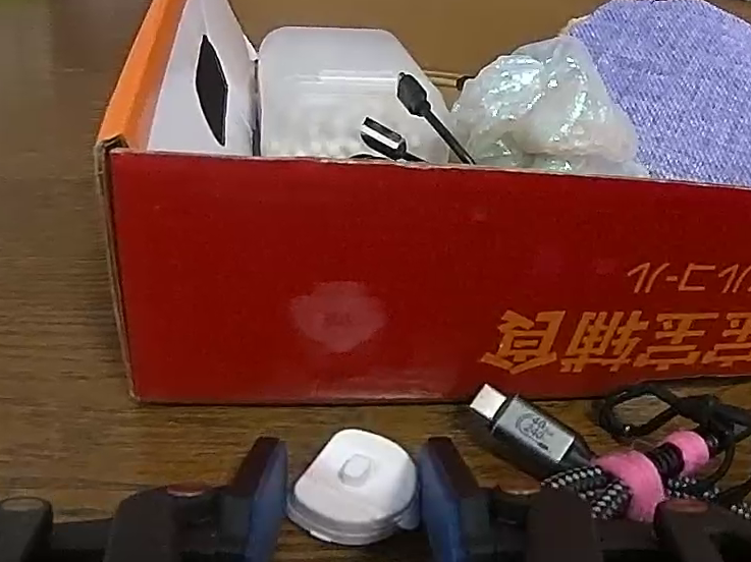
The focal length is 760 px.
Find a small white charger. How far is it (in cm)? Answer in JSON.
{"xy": [355, 487], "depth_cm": 15.5}
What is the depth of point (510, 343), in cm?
18.4
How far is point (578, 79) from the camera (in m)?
0.223
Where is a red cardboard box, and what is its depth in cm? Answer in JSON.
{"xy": [567, 291], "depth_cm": 17.4}
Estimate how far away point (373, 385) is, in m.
0.189
